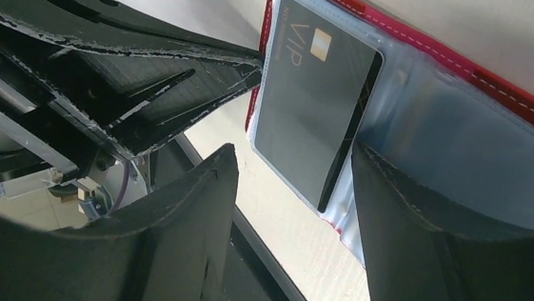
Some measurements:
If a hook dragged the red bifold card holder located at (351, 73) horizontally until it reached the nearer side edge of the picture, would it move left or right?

Right.

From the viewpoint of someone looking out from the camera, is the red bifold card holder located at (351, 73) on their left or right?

Right.

